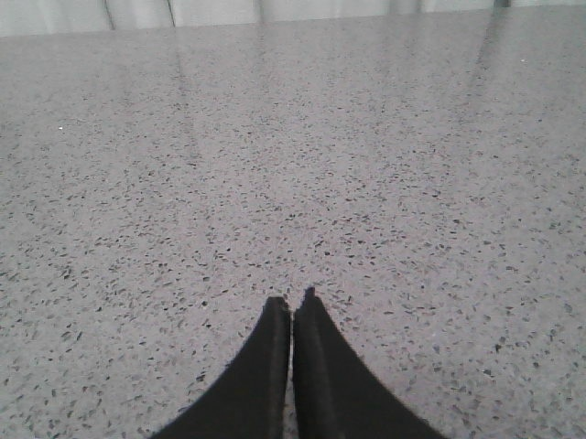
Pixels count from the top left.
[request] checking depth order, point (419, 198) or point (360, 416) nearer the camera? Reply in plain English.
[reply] Point (360, 416).
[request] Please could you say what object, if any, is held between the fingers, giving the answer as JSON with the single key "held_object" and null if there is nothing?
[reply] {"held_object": null}
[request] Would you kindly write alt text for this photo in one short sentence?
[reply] Two dark, pointed fingertips at the bottom edge, in front of a pale, speckled, stone-like surface.
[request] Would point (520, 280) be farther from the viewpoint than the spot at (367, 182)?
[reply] no
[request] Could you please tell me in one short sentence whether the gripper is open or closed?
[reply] The gripper looks closed, or very nearly so.
